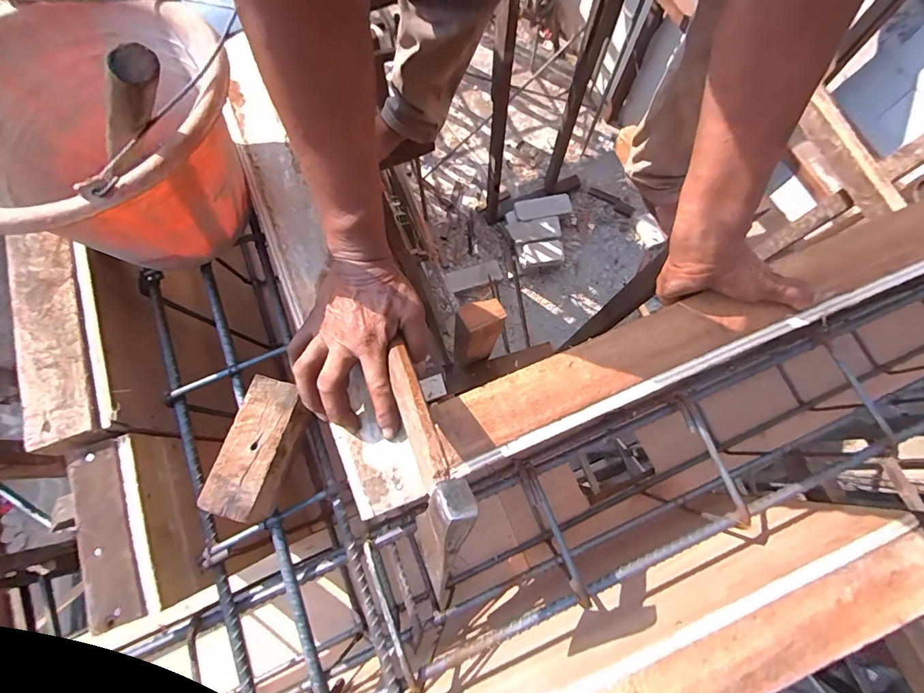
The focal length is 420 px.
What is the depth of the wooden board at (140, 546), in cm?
39.8
